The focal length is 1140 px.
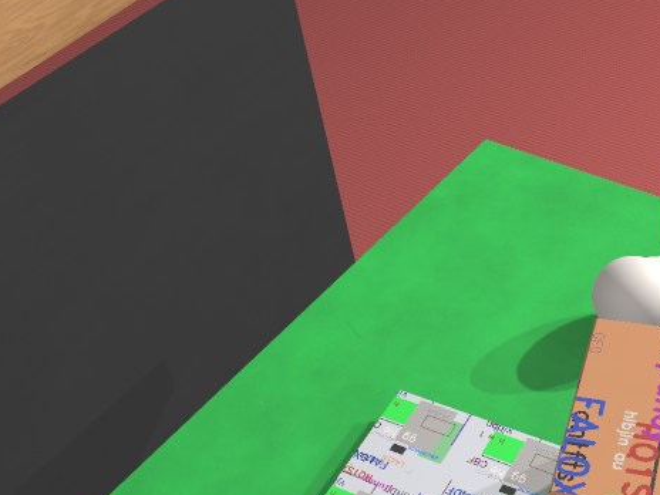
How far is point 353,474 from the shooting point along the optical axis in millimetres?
574

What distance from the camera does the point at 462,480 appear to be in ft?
1.831

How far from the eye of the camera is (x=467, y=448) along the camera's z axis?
1.876 feet

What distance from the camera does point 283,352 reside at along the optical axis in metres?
0.666

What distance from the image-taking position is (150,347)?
33.86 inches

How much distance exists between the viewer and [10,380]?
0.771 meters

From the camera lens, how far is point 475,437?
57.6 cm
